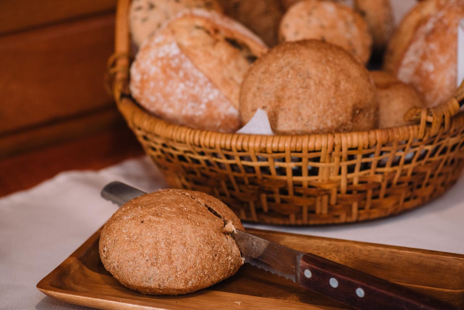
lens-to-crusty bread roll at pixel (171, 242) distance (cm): 47
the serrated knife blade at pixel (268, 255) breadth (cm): 2
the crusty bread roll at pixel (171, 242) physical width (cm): 10
